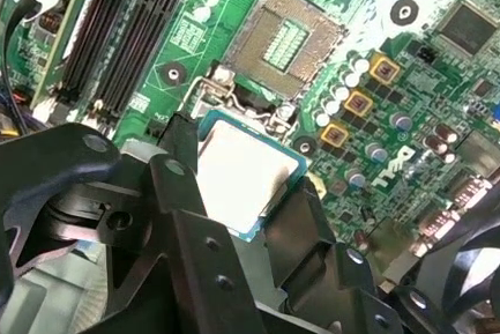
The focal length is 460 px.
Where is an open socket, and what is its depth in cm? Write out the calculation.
Pixel: (282, 38)
Endpoints: (258, 82), (309, 2)
Apparent size = sqrt((309 - 258)^2 + (82 - 2)^2) = 95 px
Physical size ≈ 4.0 cm
Depth = focal length * physical size / apparent size = 460 * 4.0 / 95 = 19.4 cm
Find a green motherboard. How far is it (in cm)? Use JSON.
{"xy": [432, 76], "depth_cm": 21.3}
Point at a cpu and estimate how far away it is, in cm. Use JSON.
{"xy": [239, 165], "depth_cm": 14.7}
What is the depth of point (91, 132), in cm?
11.0
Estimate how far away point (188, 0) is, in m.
0.200
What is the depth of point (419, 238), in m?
0.254
